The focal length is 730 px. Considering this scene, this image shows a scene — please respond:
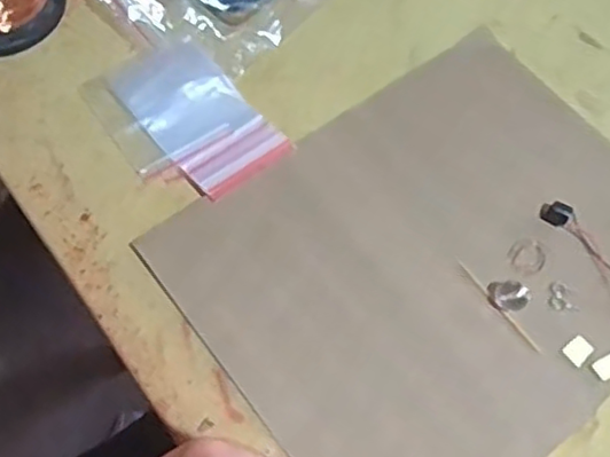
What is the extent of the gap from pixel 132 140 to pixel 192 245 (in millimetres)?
76

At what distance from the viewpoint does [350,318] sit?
392 mm

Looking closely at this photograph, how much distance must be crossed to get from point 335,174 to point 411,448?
0.150m

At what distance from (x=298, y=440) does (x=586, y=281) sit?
0.186 metres

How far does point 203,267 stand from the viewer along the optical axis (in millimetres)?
383

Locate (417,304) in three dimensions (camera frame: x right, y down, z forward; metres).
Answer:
(0.057, 0.040, 0.404)

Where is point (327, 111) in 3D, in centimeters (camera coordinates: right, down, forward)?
(1.2, -7.1, 45.0)

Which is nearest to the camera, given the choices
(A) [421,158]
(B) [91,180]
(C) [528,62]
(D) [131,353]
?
(D) [131,353]

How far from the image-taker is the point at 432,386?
0.387 m

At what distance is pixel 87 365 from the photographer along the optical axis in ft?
3.523

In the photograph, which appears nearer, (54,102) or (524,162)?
(54,102)

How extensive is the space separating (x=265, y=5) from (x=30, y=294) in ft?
2.496

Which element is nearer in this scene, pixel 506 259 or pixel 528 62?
pixel 506 259

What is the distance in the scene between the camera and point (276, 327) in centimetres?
38.2

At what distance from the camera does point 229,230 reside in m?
0.394

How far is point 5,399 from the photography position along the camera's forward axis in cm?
105.4

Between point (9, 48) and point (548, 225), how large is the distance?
33.6 centimetres

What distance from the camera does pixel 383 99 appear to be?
0.464 meters

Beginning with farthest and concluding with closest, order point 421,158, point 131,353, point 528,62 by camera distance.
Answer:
point 528,62 > point 421,158 > point 131,353

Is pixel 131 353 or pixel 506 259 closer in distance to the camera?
pixel 131 353

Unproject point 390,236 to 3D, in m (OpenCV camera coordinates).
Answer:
(0.044, 0.004, 0.415)

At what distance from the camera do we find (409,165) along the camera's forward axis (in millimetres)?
438

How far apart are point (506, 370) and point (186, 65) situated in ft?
0.807
